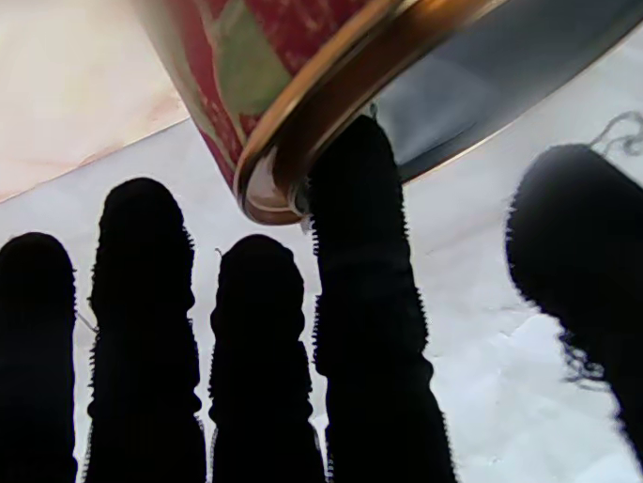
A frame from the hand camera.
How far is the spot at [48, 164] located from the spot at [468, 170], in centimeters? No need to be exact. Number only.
32
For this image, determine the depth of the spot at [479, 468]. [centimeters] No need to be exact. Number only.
33
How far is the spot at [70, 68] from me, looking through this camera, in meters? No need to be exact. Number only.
0.26
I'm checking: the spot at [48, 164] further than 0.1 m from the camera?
Yes.
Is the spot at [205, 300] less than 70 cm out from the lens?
Yes.
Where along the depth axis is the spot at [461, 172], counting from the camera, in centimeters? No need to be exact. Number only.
43
